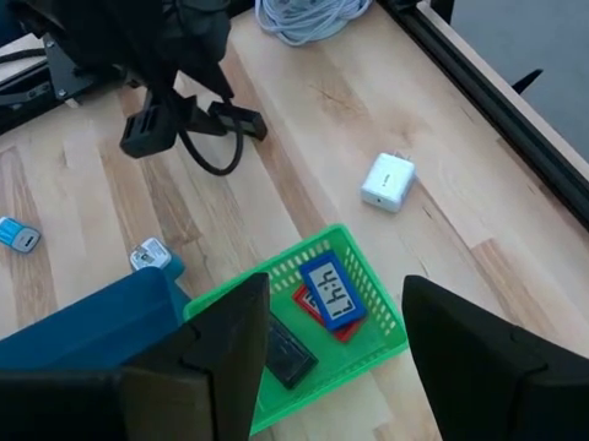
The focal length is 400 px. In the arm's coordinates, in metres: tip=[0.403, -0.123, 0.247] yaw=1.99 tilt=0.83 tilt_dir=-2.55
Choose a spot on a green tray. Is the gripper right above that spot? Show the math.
Green tray: pixel (379, 332)
Where the gripper would land: (367, 370)
Error right in the image ~ 0.011 m
Error up in the image ~ 0.035 m
Image right, in the arm's axes = (cos(yaw), sin(yaw)) = (cos(1.99), sin(1.99)) = (-0.407, 0.913)
Image up, in the arm's axes = (-sin(yaw), cos(yaw)) = (-0.913, -0.407)
Move = error right * image right + error up * image up = 0.011 * (-0.407, 0.913) + 0.035 * (-0.913, -0.407) = (-0.036, -0.004) m
Target = tip + move = (0.403, -0.123) + (-0.036, -0.004) = (0.367, -0.127) m
Distance to move = sqrt((-0.036)**2 + (-0.004)**2) = 0.036 m
Lined up (within 0.02 m)? 0.036 >= 0.02, so no
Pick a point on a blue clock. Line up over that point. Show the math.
Blue clock: pixel (341, 308)
Where the gripper would land: (367, 370)
Error right in the image ~ -0.018 m
Error up in the image ~ 0.052 m
Image right, in the arm's axes = (cos(yaw), sin(yaw)) = (cos(1.99), sin(1.99)) = (-0.407, 0.913)
Image up, in the arm's axes = (-sin(yaw), cos(yaw)) = (-0.913, -0.407)
Move = error right * image right + error up * image up = -0.018 * (-0.407, 0.913) + 0.052 * (-0.913, -0.407) = (-0.040, -0.038) m
Target = tip + move = (0.403, -0.123) + (-0.040, -0.038) = (0.363, -0.161) m
Distance to move = sqrt((-0.040)**2 + (-0.038)**2) = 0.055 m
Already lined up (within 0.02 m)? 0.055 >= 0.02, so no
